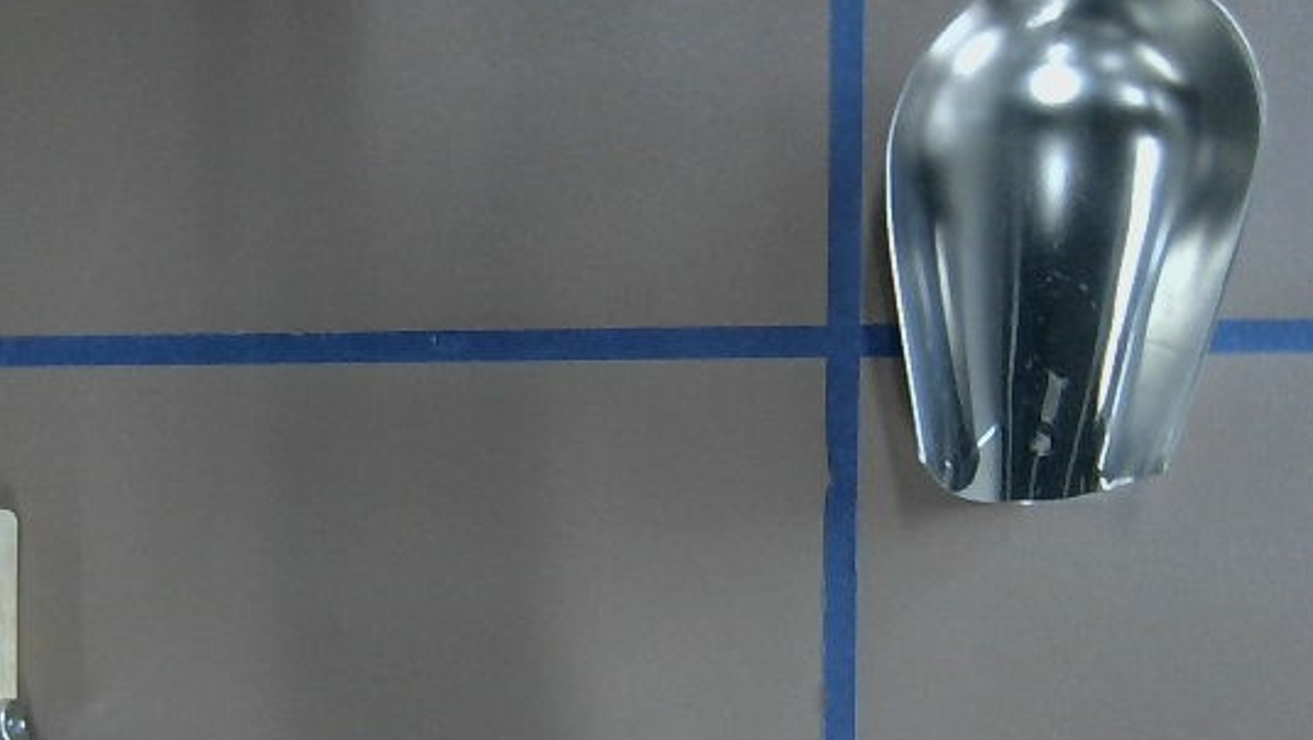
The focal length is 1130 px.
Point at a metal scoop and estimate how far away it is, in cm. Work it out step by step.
Location: (1074, 214)
Edge pixels: (887, 164), (1239, 240)
Span in the image = √((1239 − 887)² + (240 − 164)²) = 360 px
Real span ≈ 10.0 cm
Depth = focal length × real span / span in the image = 1130 × 10.0 / 360 = 31.4 cm
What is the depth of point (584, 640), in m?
0.359
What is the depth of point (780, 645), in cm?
35.4
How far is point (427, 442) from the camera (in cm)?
36.0
